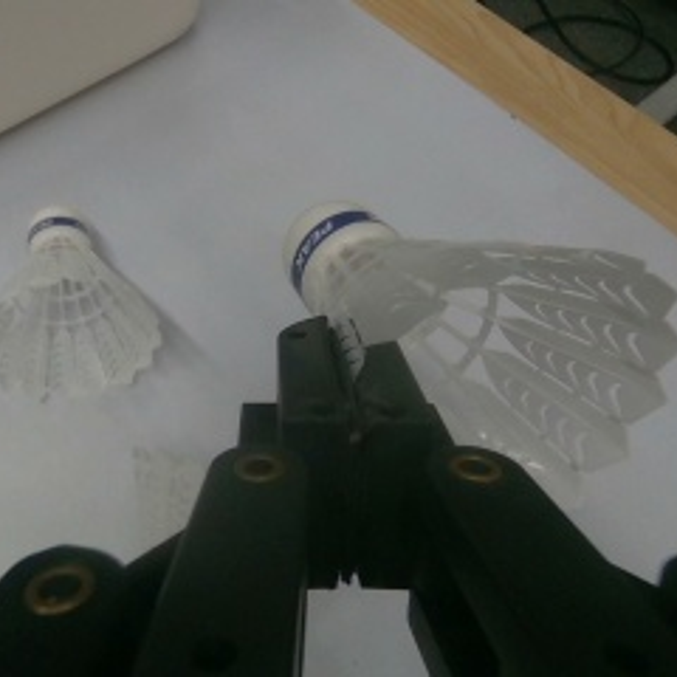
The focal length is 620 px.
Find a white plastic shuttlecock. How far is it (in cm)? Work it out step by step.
Position in the image: (69, 342)
Edge pixels: (8, 284), (150, 354)
Size in the image = sqrt((150 - 8)^2 + (354 - 284)^2) = 158 px
True size ≈ 6.1 cm
Depth = focal length * true size / size in the image = 620 * 6.1 / 158 = 23.9 cm
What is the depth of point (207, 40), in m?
0.347
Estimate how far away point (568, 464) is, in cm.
12.6
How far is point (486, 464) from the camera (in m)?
0.073
